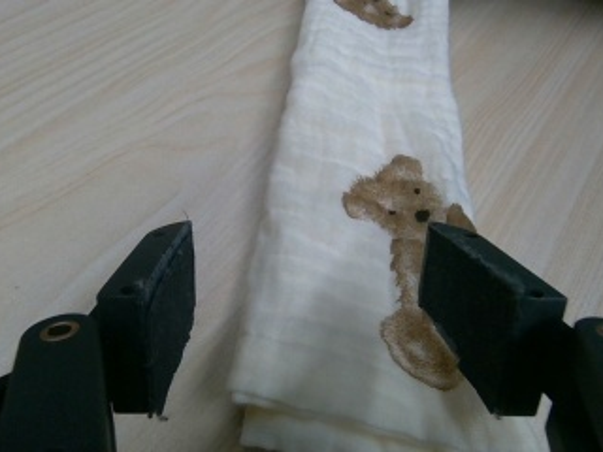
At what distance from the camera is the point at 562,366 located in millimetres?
68

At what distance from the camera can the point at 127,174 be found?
148 mm

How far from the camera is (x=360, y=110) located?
18.1cm

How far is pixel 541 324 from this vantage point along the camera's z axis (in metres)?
0.070

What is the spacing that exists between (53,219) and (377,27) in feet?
0.578

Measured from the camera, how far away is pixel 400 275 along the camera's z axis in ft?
0.462

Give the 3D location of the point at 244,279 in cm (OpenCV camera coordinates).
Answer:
(-2.0, 1.8, 13.7)

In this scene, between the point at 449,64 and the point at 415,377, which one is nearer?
the point at 415,377

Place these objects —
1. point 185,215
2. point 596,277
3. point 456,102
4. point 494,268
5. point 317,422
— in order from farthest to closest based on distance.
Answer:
point 456,102 → point 596,277 → point 185,215 → point 317,422 → point 494,268

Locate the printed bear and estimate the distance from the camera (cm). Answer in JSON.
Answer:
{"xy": [407, 213], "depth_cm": 15.6}

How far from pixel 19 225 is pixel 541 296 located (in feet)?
0.488

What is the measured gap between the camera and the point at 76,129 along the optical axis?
0.153 m

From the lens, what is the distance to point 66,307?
0.398 ft

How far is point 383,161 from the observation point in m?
0.169

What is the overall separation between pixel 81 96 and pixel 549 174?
0.205 meters

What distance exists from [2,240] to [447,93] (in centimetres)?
19.3

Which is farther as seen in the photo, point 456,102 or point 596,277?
point 456,102

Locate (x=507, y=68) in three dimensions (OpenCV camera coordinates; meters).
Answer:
(0.108, -0.083, 0.223)
